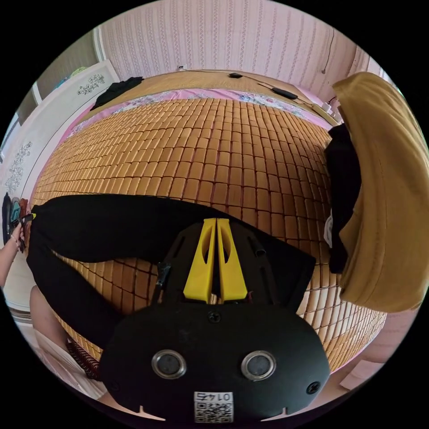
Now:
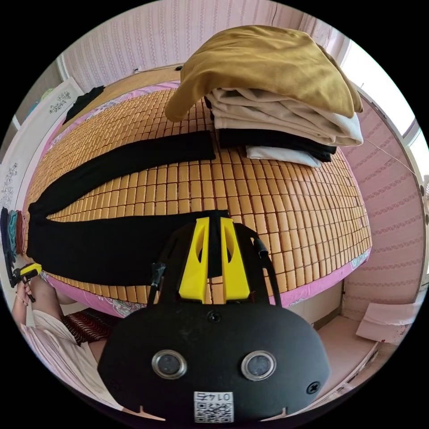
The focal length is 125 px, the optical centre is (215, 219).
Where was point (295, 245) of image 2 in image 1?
[336, 354]
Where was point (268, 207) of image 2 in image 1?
[336, 331]
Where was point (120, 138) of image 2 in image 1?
[157, 173]
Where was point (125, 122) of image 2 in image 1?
[167, 139]
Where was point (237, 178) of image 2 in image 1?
[327, 306]
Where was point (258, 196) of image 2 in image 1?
[335, 323]
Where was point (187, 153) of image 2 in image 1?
[285, 265]
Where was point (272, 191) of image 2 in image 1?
[345, 314]
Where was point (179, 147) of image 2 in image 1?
[274, 248]
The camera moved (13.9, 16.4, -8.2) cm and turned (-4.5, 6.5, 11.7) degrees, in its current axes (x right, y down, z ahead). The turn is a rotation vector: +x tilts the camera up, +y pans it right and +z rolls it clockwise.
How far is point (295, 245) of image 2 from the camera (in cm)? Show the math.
Match in image 1: (336, 354)
Lens distortion: too large to triangulate
Depth ≈ 20.0 cm
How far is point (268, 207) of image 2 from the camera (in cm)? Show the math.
Match in image 1: (336, 331)
Lens distortion: too large to triangulate
Depth ≈ 21.5 cm
